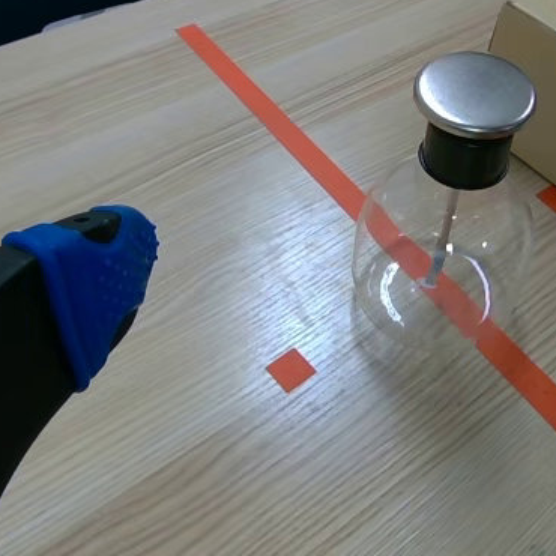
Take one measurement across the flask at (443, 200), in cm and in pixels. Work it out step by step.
True size ~ 7.7 cm
Edges: (367, 199), (526, 202)
Size in the image = sqrt((526 - 367)**2 + (202 - 199)**2) = 159 px
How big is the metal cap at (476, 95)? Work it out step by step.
True size ~ 4.7 cm
Edges: (413, 95), (534, 95)
Size in the image = 534 - 413 = 121 px
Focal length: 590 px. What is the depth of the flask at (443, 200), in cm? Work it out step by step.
Distance = focal length * true size / size in the image = 590 * 7.7 / 159 = 28.6 cm
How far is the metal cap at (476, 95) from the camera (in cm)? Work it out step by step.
Distance = focal length * true size / size in the image = 590 * 4.7 / 121 = 22.9 cm
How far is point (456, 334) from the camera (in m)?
0.32
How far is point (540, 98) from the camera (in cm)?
38.2
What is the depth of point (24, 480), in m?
0.28
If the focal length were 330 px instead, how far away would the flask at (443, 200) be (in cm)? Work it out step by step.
Distance = focal length * true size / size in the image = 330 * 7.7 / 159 = 16.0 cm
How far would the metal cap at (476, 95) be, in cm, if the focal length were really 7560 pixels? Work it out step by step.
Distance = focal length * true size / size in the image = 7560 * 4.7 / 121 = 293.7 cm
